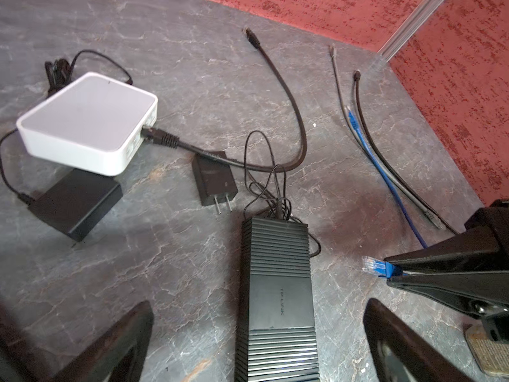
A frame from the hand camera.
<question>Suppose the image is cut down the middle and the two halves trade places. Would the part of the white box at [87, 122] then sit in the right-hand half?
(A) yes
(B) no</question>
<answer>A</answer>
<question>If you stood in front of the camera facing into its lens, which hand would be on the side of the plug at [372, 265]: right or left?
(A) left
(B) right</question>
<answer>A</answer>
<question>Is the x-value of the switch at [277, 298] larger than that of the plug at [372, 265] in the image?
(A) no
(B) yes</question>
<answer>A</answer>
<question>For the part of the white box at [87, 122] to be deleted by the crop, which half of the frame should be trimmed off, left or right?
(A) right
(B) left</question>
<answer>B</answer>
